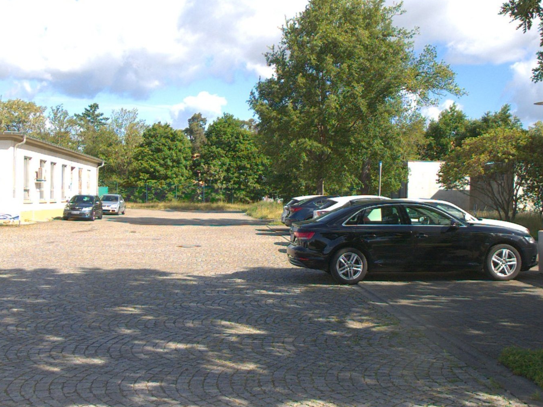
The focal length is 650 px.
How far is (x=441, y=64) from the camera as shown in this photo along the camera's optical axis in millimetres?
51717

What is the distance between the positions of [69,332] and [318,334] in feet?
9.74

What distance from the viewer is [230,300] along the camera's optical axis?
10.3 m

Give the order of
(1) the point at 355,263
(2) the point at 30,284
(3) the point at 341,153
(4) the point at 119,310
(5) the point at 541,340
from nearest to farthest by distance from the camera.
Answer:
(5) the point at 541,340
(4) the point at 119,310
(1) the point at 355,263
(2) the point at 30,284
(3) the point at 341,153

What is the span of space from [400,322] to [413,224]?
3892 mm

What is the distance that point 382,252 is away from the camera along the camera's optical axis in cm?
1179

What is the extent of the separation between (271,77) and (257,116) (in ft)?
9.97

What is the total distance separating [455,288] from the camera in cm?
1117

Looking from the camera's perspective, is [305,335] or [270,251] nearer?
[305,335]

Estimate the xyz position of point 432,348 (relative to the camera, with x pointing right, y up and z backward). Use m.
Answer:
(1.71, -1.47, -7.03)

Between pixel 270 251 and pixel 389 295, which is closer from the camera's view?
pixel 389 295

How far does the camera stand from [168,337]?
7562mm

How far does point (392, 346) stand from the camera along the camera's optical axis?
23.2 feet

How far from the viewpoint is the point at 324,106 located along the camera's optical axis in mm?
30296

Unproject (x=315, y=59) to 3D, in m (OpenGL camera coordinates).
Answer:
(2.06, 6.38, -30.31)

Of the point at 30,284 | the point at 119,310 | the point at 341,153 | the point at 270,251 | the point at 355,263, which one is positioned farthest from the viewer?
the point at 341,153

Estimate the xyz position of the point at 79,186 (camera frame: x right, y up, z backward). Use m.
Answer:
(-13.89, 1.15, -46.59)

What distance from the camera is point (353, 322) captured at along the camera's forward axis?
27.6 feet

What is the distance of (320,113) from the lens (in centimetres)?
3066

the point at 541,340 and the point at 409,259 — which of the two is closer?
the point at 541,340

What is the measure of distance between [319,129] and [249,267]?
17.3 m

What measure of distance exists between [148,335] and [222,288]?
4.17 m

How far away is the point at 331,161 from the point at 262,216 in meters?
10.6
